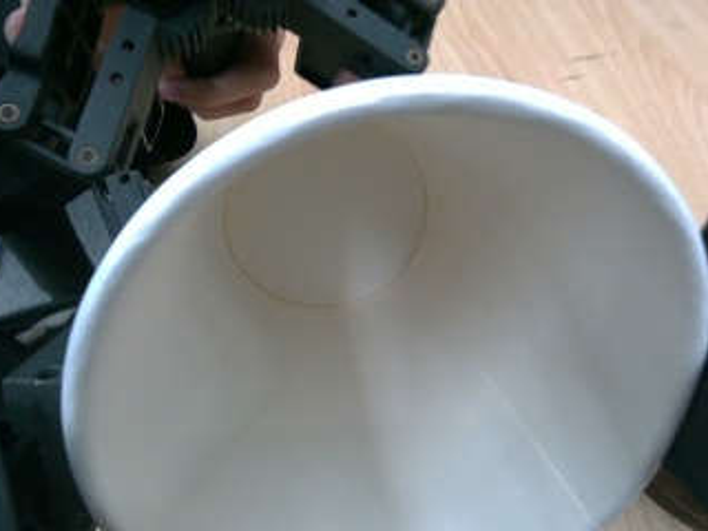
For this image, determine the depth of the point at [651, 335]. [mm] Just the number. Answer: 70
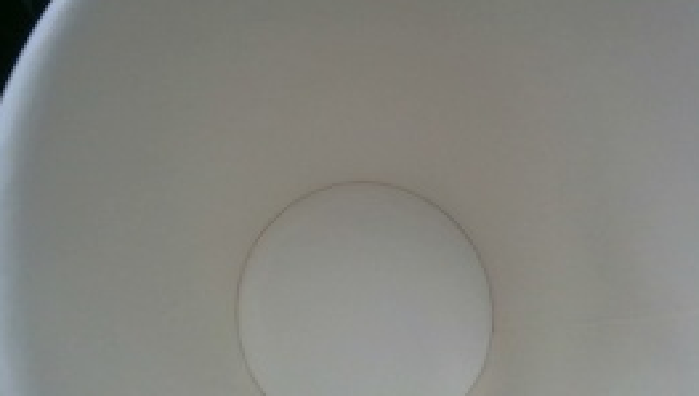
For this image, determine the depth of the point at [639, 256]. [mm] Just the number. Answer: 82
